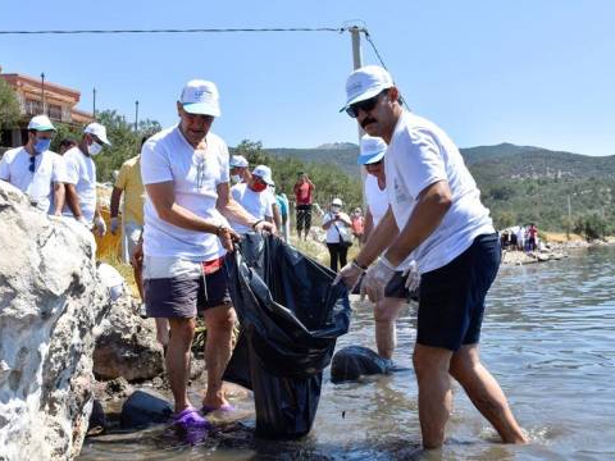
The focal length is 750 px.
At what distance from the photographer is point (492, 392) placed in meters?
3.44

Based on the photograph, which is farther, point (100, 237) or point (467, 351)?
point (100, 237)

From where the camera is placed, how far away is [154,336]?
5224 millimetres

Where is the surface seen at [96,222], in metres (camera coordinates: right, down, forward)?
(-2.02, -0.08, 7.11)

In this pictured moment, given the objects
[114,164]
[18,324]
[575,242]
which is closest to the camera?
[18,324]

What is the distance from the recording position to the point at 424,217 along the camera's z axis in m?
3.00

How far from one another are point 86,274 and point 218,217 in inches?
49.8

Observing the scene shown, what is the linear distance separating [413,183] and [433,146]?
0.18m

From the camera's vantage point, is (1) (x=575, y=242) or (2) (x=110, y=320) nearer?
(2) (x=110, y=320)

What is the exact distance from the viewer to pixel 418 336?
3223mm

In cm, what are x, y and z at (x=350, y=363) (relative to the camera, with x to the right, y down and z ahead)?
(31, 96, 547)

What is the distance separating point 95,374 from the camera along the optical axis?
4947mm

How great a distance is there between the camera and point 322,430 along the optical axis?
157 inches

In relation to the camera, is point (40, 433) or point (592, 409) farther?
point (592, 409)

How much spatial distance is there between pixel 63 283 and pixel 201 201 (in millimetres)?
1442

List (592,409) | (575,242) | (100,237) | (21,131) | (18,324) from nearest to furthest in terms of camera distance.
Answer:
(18,324) < (592,409) < (100,237) < (21,131) < (575,242)

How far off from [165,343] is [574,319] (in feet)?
19.6

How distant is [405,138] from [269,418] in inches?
60.3

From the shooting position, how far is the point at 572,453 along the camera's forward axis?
3481mm

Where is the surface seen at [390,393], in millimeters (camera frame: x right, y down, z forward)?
(539, 1068, 4924)

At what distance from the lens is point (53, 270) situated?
2.64m

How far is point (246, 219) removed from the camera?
4.40m

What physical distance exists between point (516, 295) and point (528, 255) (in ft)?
64.0
